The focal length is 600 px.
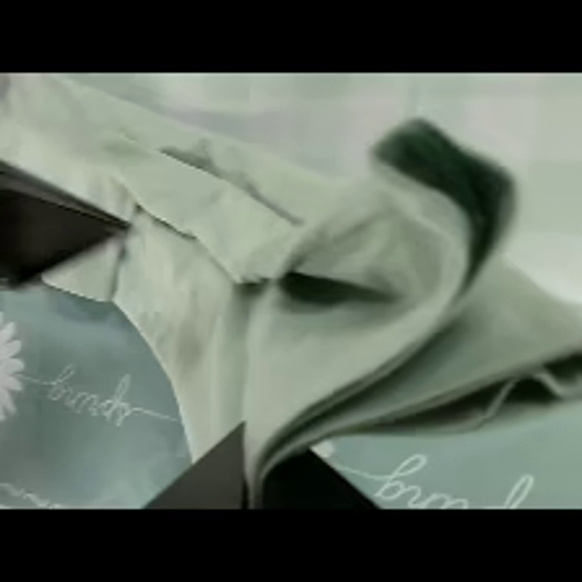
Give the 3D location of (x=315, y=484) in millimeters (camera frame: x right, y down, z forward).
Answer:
(15, 39, 142)

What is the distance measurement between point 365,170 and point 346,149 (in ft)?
0.071

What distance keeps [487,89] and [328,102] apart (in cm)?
10.8

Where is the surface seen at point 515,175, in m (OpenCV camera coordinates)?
(0.166, -0.094, 0.377)

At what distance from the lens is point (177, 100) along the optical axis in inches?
19.63

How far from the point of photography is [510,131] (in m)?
0.377

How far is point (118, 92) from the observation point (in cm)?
52.9

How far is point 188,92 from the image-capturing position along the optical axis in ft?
1.619

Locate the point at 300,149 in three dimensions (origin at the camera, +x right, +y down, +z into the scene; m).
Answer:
(0.036, -0.131, 0.446)

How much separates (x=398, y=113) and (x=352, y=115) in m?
0.033

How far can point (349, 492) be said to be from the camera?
140 mm

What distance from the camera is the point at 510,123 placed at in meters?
0.377

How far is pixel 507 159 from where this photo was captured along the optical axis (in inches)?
14.91

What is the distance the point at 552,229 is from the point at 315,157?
169 millimetres

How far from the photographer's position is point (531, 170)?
371 millimetres

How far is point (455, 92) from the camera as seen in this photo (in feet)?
1.286
